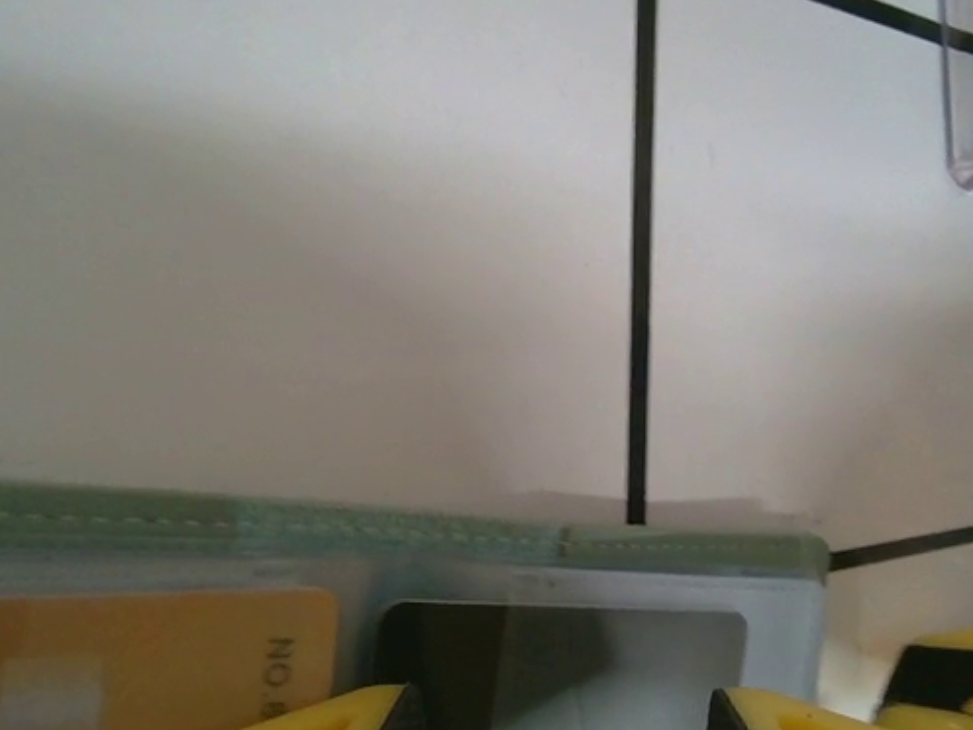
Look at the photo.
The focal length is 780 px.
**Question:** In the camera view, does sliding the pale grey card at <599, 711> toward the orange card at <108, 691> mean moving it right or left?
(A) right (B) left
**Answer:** (B) left

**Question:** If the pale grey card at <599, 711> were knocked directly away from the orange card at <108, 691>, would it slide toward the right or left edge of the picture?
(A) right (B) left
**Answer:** (A) right

